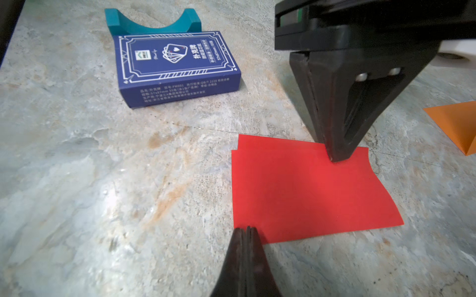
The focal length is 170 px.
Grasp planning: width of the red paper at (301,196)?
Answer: Roughly 65 mm.
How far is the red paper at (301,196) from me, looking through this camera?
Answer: Roughly 116 mm from the viewpoint.
